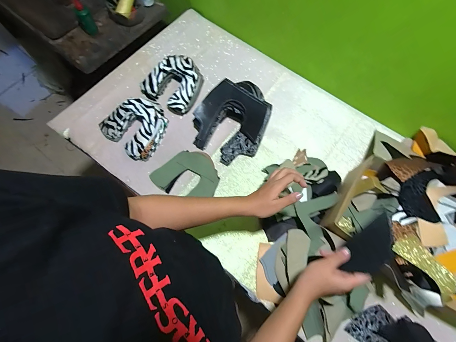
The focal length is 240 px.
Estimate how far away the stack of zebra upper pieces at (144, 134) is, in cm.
67.5
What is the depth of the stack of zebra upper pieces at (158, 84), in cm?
71.6
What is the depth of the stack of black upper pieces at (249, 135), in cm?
65.0
